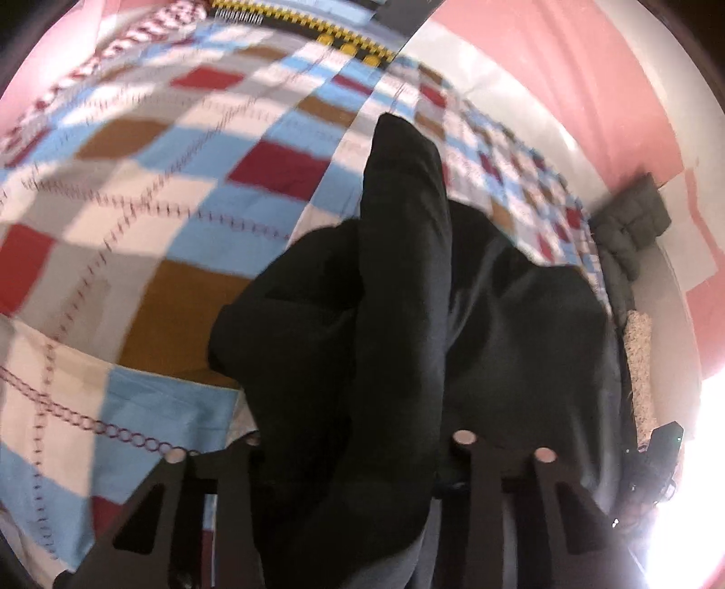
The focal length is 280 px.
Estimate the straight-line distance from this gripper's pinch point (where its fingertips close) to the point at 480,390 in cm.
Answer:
8.3

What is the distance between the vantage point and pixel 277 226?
0.611 ft

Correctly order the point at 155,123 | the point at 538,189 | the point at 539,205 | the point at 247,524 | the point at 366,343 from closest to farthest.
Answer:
the point at 247,524 < the point at 366,343 < the point at 155,123 < the point at 539,205 < the point at 538,189

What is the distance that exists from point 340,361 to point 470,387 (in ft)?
0.311

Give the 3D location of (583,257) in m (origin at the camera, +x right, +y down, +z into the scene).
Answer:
(0.701, -0.168, 0.651)

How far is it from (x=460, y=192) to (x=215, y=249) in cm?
33.1

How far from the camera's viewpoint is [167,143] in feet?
0.526

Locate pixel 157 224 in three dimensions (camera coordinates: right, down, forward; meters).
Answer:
(-0.130, -0.056, 0.139)

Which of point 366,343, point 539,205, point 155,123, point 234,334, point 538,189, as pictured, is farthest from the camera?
point 538,189

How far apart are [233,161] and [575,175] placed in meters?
1.112

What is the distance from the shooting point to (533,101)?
0.530m

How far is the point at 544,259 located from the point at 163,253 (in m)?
0.558

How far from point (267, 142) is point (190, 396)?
0.218m

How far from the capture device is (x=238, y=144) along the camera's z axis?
0.641 feet

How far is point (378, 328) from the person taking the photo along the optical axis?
0.092 meters

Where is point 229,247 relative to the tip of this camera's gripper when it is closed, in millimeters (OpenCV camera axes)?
(-82, -76, 32)

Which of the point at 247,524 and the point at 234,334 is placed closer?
the point at 247,524

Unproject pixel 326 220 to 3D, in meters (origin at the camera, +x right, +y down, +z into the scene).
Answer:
(-0.025, -0.071, 0.210)

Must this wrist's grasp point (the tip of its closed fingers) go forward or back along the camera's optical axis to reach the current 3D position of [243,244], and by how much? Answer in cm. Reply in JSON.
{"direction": "forward", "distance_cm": 3.8}

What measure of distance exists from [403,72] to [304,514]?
71.5cm

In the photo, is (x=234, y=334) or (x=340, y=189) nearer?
(x=234, y=334)

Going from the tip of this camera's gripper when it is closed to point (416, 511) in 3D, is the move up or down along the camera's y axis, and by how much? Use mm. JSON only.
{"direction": "down", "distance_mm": 24}

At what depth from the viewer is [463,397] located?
15.5 cm

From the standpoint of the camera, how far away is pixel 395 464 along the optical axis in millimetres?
72

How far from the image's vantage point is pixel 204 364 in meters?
0.130

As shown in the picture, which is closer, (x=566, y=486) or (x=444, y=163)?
(x=566, y=486)

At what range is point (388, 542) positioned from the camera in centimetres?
6.1
